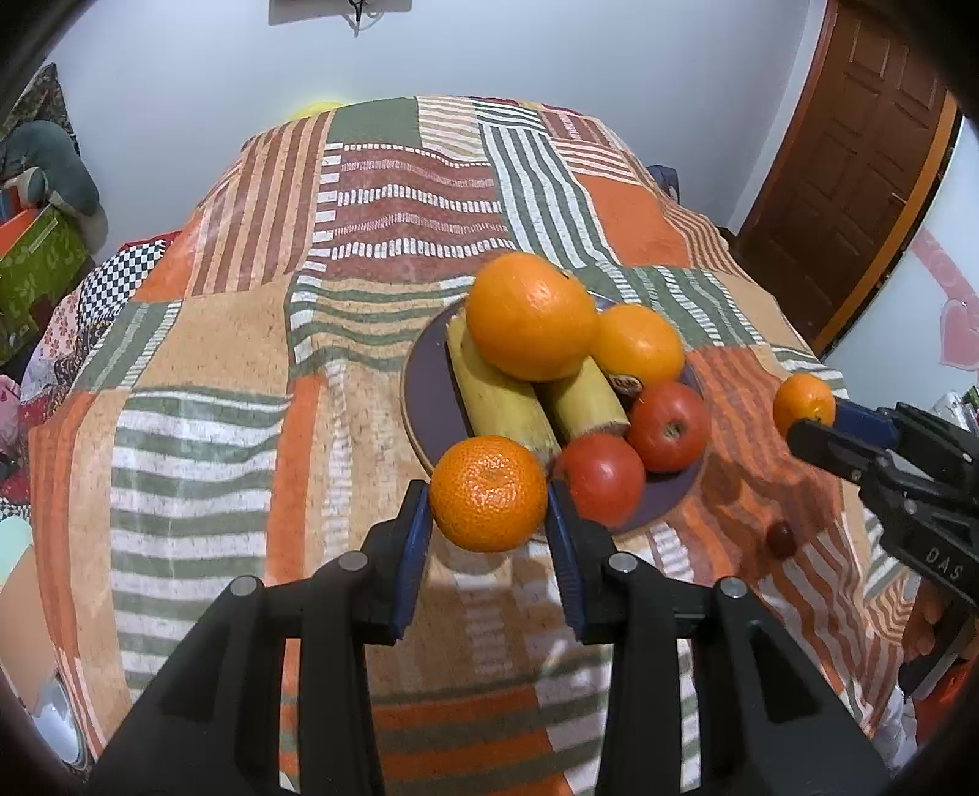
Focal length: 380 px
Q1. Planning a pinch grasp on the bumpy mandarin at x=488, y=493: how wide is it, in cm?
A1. 3.5 centimetres

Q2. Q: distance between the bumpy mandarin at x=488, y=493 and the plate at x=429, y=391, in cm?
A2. 11.6 centimetres

